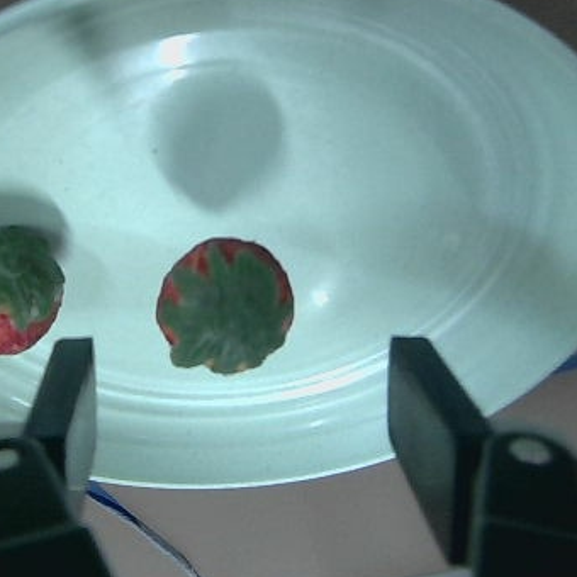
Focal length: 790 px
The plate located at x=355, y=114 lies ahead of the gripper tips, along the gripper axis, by 35mm.
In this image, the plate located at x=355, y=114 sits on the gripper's right.
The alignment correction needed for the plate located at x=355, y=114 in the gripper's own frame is 27mm to the right and 47mm up.
